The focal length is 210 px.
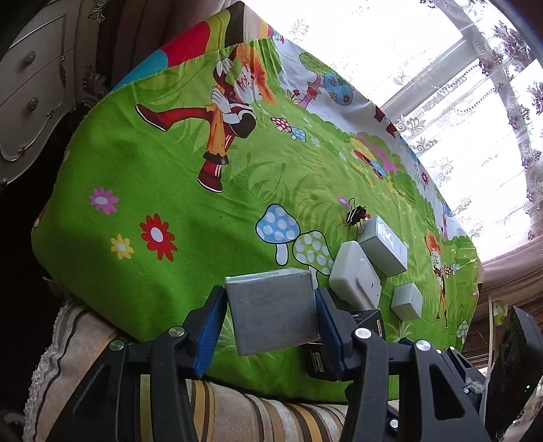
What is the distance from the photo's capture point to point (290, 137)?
30.4 centimetres

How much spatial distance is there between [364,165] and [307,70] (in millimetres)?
261

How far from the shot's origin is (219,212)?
0.189 m

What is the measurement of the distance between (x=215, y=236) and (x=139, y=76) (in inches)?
6.37

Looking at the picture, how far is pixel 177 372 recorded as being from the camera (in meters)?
0.052

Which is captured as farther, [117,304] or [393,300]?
[393,300]

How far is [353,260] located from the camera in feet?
0.703

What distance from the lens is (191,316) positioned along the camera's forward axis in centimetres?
8.3

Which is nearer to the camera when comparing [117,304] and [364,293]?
[117,304]

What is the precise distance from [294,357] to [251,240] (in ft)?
0.374

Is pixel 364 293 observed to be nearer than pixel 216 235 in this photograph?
No

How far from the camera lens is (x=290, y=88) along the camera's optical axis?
0.378 metres

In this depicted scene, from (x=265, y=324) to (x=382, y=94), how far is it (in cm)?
71.4

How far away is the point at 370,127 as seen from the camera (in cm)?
48.7

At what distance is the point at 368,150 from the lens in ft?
1.508

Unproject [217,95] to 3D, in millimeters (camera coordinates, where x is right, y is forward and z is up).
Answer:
(-67, 232, 159)

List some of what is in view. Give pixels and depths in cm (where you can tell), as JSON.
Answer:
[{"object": "black box", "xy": [318, 360], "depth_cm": 14.9}, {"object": "plain grey box", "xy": [272, 307], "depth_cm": 9.8}, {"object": "lace-curtained window", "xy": [446, 81]}]

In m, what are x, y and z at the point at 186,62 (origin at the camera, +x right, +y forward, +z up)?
(-0.088, 0.167, 0.170)
